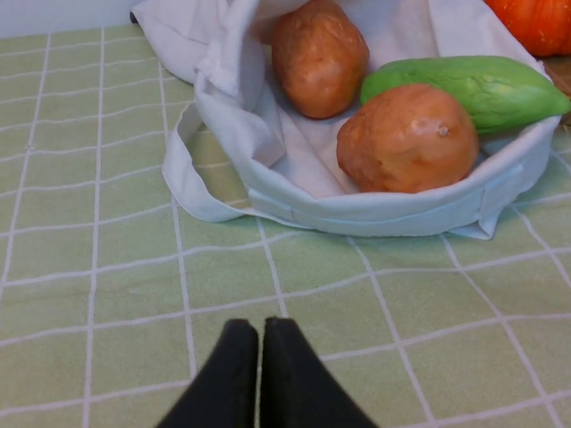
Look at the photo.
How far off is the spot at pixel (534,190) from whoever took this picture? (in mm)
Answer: 351 millimetres.
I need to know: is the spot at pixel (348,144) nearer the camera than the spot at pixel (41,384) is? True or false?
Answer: False.
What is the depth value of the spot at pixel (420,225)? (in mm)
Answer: 303 millimetres.
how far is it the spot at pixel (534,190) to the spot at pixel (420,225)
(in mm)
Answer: 91 millimetres.
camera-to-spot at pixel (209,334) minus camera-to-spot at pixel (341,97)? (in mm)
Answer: -111 millimetres.
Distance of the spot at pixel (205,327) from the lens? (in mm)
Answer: 281 millimetres.
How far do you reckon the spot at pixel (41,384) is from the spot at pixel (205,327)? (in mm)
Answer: 77 millimetres.
